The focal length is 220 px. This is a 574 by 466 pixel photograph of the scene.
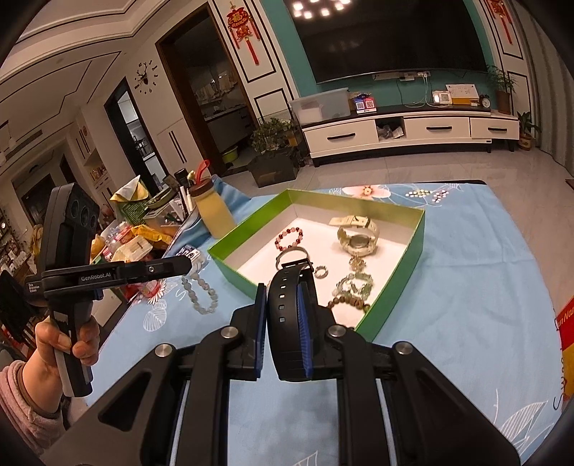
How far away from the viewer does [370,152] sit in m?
1.653

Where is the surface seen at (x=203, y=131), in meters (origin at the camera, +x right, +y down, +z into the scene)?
(-1.025, -1.298, 2.469)

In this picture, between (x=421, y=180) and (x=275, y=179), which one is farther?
(x=275, y=179)

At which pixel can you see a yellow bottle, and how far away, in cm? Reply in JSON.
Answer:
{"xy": [213, 212], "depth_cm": 49.4}

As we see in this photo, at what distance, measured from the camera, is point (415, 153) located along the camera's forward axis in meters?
1.502

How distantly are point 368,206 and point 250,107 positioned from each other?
2092 millimetres

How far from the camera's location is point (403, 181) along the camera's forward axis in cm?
126.2

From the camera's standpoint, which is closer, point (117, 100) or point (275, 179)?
point (275, 179)

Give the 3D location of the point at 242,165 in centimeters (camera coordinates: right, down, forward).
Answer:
(-56.0, -92.2, 285.5)

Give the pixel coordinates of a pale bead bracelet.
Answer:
(201, 292)

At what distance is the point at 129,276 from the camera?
143mm

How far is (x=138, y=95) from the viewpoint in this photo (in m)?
2.132

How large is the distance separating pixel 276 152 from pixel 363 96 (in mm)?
892

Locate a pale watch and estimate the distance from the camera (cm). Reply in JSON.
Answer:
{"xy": [357, 237], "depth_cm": 33.6}

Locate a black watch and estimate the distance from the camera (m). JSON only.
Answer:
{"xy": [291, 312], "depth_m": 0.105}

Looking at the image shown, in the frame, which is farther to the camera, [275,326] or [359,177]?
[359,177]

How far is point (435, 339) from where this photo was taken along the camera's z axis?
0.182m

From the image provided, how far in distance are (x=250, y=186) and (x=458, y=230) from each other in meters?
1.900

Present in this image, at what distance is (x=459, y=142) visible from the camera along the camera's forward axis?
124.1 cm

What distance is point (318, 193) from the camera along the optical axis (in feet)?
1.247

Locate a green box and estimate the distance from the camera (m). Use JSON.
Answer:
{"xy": [248, 229], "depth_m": 0.397}

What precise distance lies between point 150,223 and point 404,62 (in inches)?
80.93
